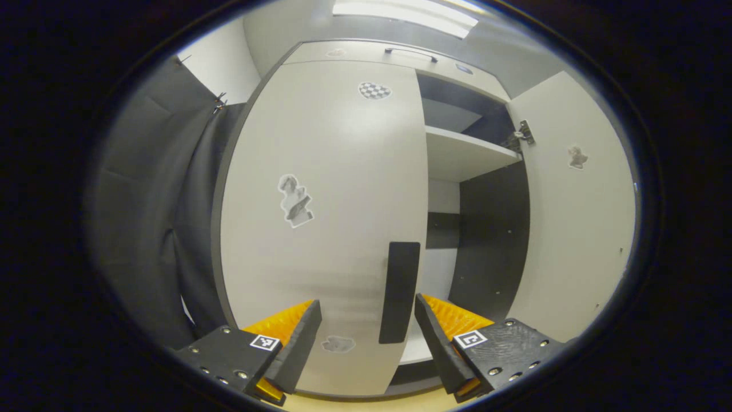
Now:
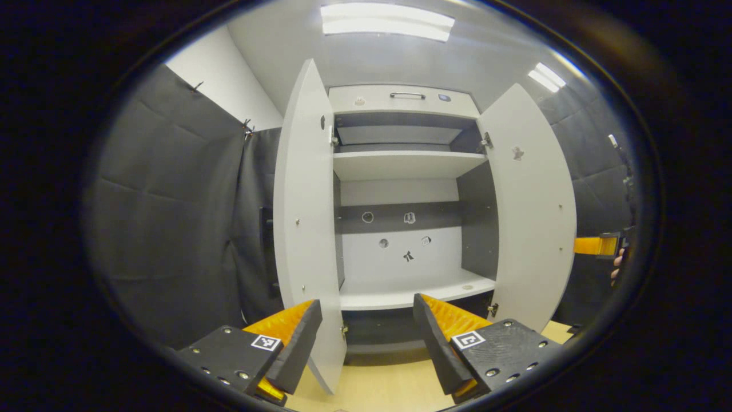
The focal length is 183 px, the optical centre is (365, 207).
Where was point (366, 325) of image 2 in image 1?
hidden
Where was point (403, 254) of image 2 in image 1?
hidden
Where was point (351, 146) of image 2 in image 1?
hidden
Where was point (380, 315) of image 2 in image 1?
hidden
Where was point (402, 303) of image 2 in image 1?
hidden
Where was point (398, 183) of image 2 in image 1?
hidden
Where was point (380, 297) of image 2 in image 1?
hidden
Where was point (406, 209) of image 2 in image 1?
hidden
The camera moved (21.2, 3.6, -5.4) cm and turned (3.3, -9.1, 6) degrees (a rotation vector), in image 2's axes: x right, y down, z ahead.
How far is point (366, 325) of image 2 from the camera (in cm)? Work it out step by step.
In image 1: hidden, so can't triangulate
Estimated depth ~ 57.4 cm
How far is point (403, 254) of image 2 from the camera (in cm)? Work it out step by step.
In image 1: hidden, so can't triangulate
Estimated depth ~ 73.0 cm
